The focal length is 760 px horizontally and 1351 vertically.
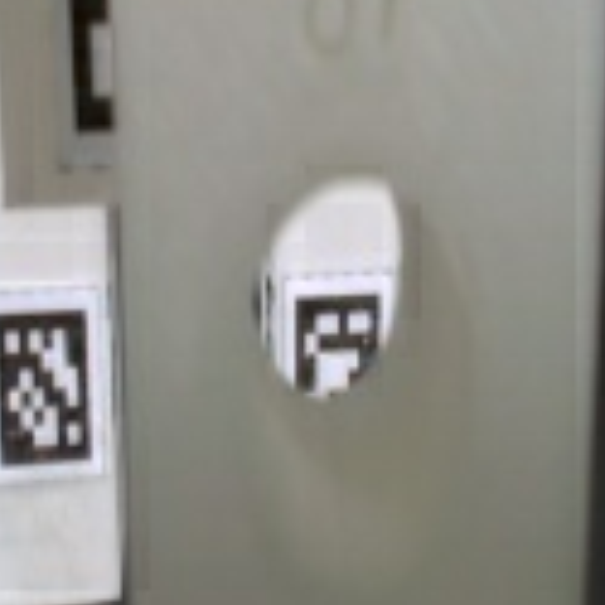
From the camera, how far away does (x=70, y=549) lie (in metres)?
0.17

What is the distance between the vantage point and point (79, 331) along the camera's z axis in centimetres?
17.2

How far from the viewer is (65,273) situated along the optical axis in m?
0.17

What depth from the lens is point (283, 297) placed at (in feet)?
0.58

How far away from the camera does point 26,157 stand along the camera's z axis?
9.9 centimetres

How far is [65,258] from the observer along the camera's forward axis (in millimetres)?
170

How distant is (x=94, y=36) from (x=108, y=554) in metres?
0.10

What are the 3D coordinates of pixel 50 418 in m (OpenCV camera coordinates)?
(-0.058, 0.015, 0.172)

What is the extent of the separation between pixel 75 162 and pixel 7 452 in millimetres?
86

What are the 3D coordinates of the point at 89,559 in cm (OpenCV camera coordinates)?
(-5.0, 3.4, 17.6)

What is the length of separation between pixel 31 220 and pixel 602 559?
0.16 meters

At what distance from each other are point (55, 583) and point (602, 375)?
0.488 ft

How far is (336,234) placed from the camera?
177 millimetres

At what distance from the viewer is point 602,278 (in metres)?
0.21

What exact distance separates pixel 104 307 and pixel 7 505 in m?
0.03

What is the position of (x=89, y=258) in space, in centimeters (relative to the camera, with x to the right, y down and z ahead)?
(-4.8, -0.5, 17.0)

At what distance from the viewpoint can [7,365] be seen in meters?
0.17
